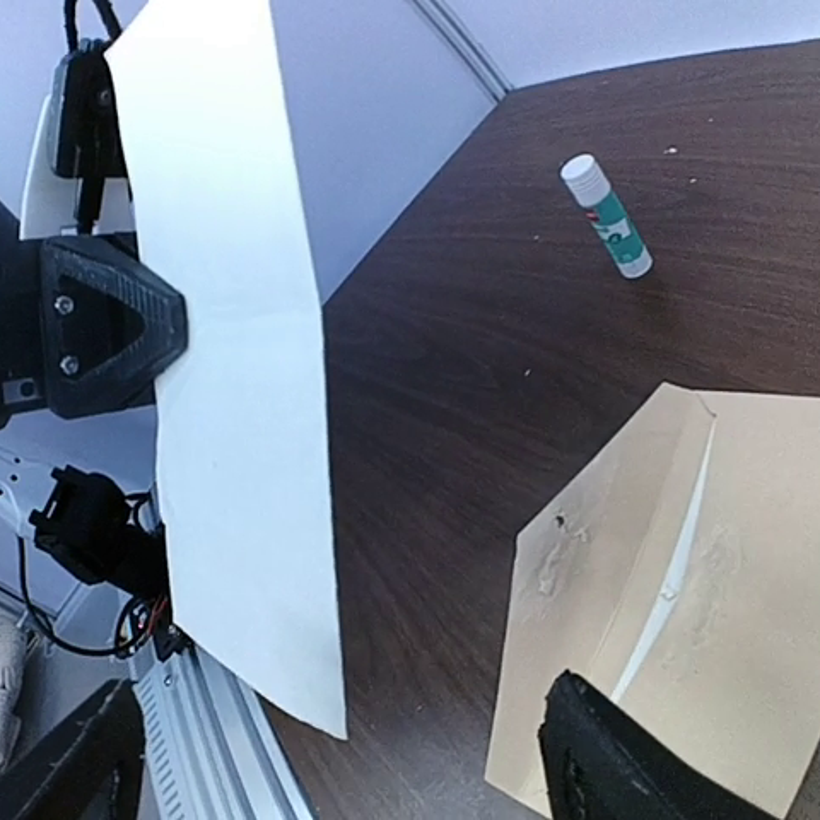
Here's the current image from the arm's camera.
<question>From the camera's view, does the envelope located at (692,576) add to the count of things on the gripper's left side?</question>
<answer>no</answer>
<question>Which direction in the camera image, left or right, would you advise sending the gripper so it ends up farther from the envelope?</question>
<answer>left</answer>
